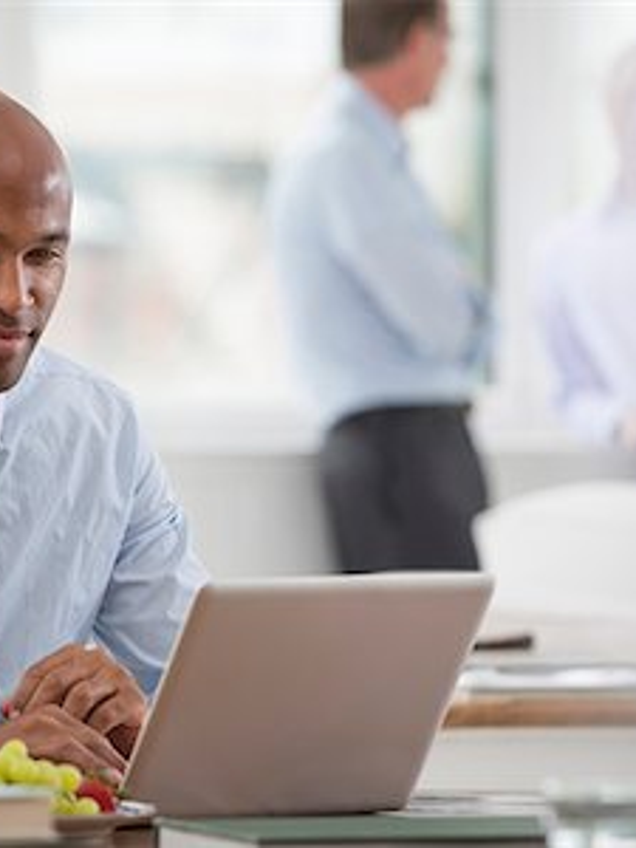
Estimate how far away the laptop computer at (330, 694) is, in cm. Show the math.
Edge pixels: (126, 796), (490, 579)
Real span ≈ 30.1 cm
Span in the image = √((490 − 126)² + (796 − 579)²) = 424 px
Focal length ≈ 4450 px
Distance = focal length × real span / span in the image = 4450 × 30.1 / 424 = 315.9 cm
